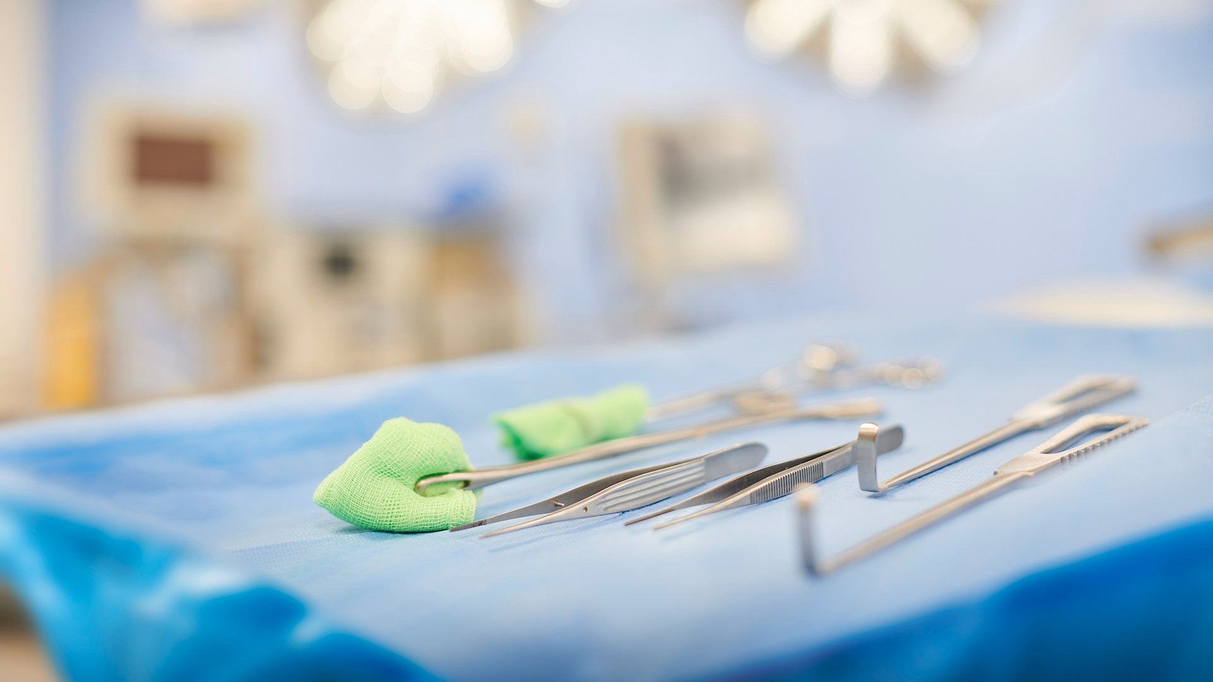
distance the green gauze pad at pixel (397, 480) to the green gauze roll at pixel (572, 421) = 11.9 centimetres
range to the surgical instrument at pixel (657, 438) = 42.8 centimetres
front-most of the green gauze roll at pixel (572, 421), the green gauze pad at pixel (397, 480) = the green gauze pad
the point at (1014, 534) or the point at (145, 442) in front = the point at (1014, 534)
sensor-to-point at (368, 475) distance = 33.1 centimetres
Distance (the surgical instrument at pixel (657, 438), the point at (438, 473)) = 12.1 centimetres
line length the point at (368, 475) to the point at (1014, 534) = 21.6 centimetres
